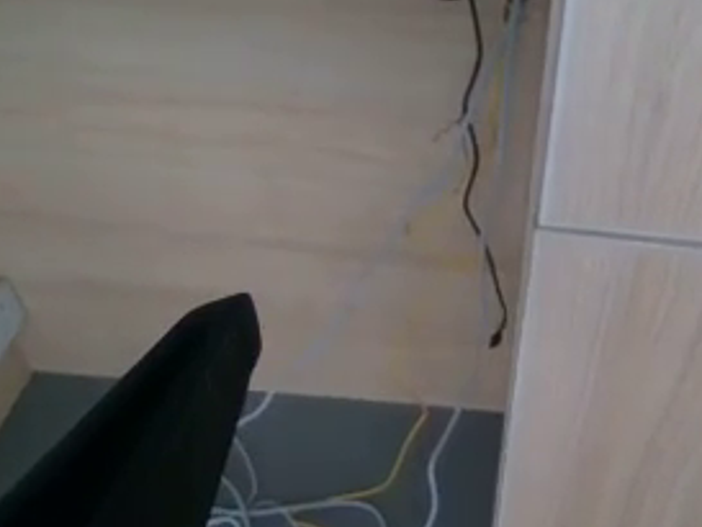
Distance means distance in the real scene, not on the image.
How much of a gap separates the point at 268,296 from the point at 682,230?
2.917 feet

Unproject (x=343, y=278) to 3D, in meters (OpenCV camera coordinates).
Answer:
(-0.003, 0.022, 1.177)

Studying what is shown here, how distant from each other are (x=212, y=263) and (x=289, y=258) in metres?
0.10

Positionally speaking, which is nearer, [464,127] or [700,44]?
[700,44]

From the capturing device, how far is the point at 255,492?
1.27m

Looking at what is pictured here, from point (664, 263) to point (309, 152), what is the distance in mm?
687

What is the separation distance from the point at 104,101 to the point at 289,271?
0.29 m

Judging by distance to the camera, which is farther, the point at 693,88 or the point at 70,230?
the point at 70,230

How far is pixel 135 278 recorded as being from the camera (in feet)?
4.12

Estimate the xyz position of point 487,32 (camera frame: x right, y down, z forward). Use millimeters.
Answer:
(138, -227, 880)

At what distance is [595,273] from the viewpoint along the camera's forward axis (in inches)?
16.16

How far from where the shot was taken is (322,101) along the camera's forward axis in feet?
3.26

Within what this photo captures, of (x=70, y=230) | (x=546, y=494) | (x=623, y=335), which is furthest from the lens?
(x=70, y=230)

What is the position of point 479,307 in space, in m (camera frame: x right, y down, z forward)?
(0.176, 0.059, 1.166)

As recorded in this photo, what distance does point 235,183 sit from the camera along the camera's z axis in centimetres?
110.1

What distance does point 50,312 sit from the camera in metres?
1.34

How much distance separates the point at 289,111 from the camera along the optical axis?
3.325ft

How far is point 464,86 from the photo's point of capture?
0.94m

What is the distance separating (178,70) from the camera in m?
1.01

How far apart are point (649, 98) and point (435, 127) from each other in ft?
2.13

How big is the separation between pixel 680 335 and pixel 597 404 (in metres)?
0.07

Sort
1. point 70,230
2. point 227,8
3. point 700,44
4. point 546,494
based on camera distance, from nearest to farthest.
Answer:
point 700,44 < point 546,494 < point 227,8 < point 70,230
